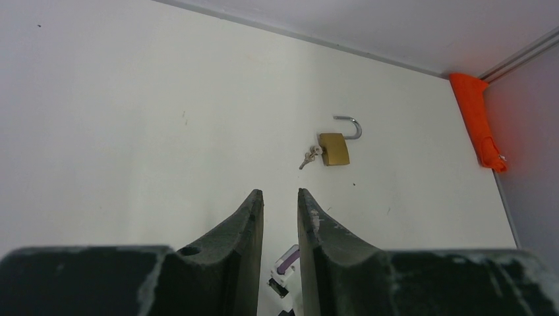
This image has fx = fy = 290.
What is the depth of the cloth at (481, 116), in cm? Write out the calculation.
Physical size ≈ 30.1 cm
Endpoints: (466, 74), (501, 172)
Apparent size = √((501 − 466)² + (172 − 74)²) = 104 px
Distance = focal length × physical size / apparent size = 290 × 30.1 / 104 = 83.9 cm
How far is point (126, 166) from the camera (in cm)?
42.8
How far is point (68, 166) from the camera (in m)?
0.400
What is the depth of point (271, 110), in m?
0.560
